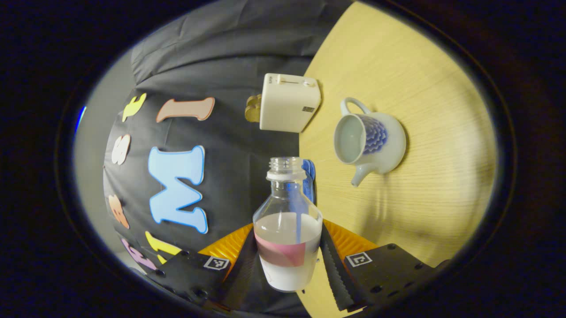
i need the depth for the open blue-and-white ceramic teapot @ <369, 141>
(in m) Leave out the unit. 0.104
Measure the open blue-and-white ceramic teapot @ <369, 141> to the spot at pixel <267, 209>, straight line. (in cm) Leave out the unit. 10.7
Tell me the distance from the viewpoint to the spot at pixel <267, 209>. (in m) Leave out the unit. 0.107
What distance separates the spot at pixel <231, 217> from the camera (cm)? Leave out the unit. 46.9
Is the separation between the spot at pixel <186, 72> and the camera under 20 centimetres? Nope.
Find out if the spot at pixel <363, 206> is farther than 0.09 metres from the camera Yep.
